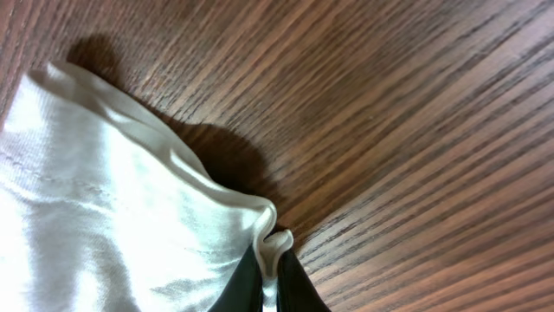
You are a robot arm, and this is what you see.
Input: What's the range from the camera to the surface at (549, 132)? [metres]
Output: 0.066
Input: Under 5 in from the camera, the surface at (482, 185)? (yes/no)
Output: Yes.
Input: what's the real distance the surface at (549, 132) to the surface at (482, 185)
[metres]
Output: 0.019
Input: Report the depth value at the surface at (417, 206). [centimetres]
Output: 8.1
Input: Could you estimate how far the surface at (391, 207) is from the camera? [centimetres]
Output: 8.2
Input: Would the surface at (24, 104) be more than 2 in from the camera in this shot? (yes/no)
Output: Yes.
